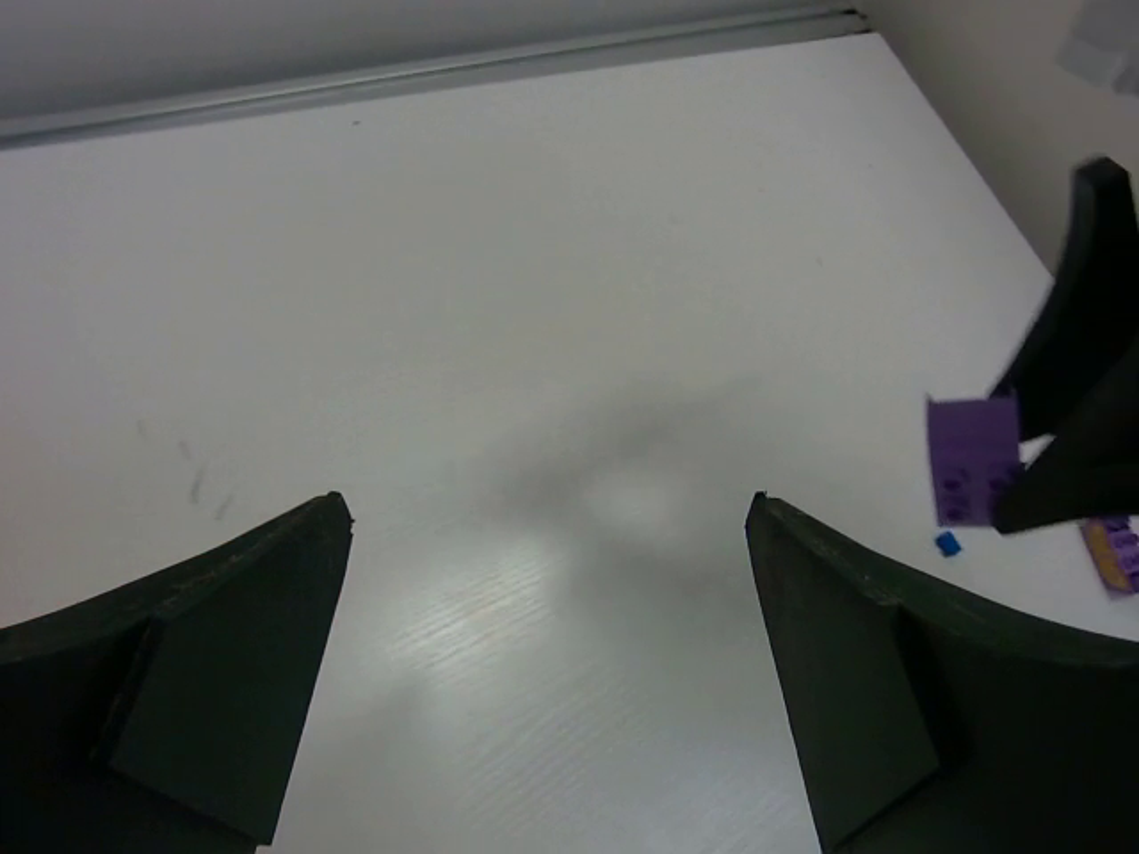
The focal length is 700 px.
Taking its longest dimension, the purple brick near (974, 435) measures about 0.051 meters.
